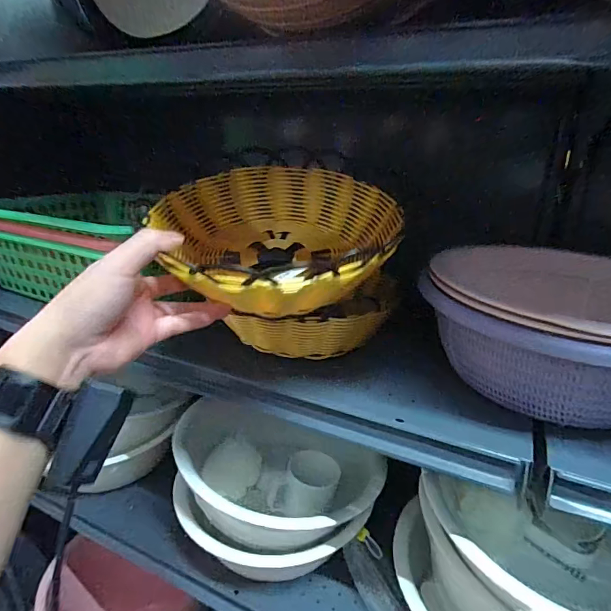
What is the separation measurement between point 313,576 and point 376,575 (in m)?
0.101

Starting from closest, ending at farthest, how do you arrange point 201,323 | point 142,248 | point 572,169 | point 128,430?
point 142,248
point 201,323
point 572,169
point 128,430

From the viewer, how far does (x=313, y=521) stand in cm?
54.7

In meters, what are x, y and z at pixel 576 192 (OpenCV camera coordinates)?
(0.324, -0.136, 0.515)

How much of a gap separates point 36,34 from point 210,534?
0.671 m

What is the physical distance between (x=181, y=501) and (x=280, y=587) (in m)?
0.199

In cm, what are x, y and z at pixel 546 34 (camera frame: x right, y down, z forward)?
(26.1, -29.4, 46.7)

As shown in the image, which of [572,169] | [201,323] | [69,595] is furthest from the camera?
[69,595]

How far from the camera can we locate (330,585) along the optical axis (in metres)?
0.650

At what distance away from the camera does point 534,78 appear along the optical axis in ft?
1.618

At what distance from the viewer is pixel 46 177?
0.617m

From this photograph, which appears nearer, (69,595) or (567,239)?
(567,239)

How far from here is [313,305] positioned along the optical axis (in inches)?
16.21

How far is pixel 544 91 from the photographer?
0.495 m

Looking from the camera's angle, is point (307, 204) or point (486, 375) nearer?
point (486, 375)

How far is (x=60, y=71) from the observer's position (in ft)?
1.710

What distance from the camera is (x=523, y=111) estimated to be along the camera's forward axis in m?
0.515

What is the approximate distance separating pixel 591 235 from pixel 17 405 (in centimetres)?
59.7

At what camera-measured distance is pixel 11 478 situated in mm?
275

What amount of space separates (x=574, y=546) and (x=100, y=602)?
1129 millimetres

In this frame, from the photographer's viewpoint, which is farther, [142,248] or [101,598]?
[101,598]

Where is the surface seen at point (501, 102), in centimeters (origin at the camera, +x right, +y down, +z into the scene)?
(23.6, -24.4, 51.9)

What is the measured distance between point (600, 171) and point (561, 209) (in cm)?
5.6
